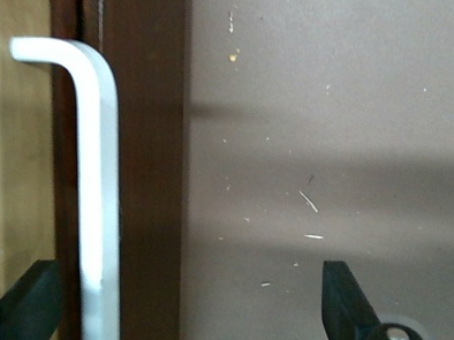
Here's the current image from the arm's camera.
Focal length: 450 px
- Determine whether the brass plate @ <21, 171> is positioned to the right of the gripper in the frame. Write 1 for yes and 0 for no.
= 0
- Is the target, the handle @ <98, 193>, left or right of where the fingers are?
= left
